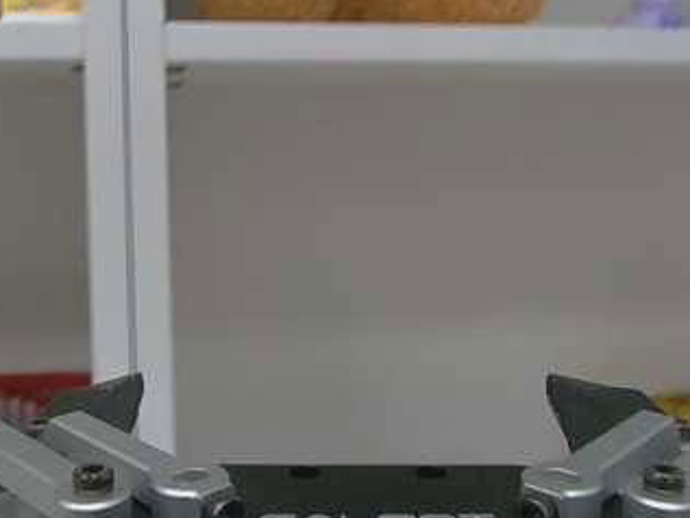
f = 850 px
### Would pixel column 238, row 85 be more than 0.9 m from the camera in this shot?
nope

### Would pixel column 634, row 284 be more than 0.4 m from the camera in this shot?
yep

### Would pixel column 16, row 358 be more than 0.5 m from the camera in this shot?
yep

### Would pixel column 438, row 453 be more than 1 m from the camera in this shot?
nope

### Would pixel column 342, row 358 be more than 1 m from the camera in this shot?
nope

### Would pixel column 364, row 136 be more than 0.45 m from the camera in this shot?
yep

